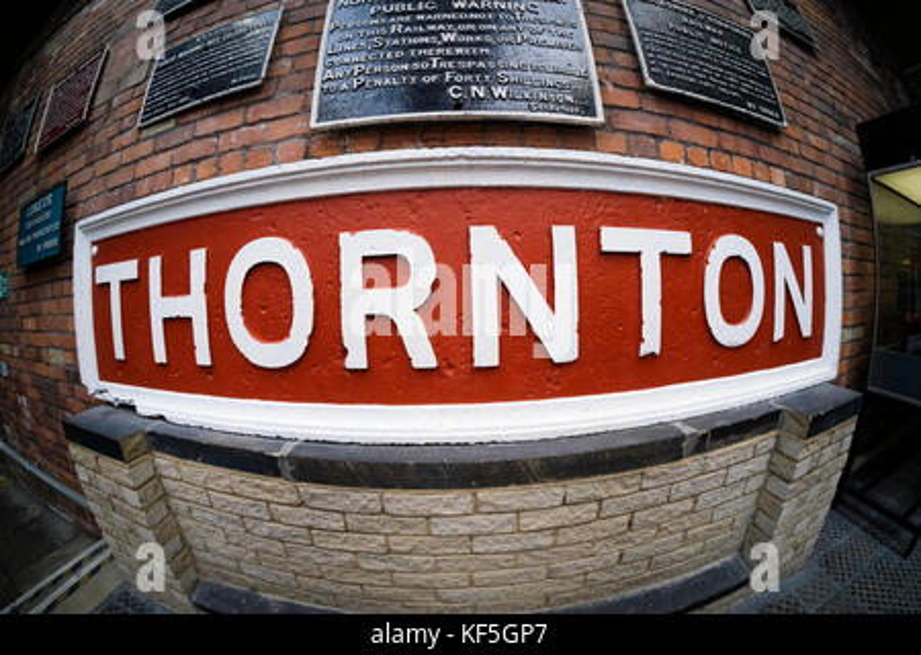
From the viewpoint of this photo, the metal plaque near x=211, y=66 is one hundred twenty centimetres away.
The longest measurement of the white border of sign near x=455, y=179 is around two hundred twelve centimetres.
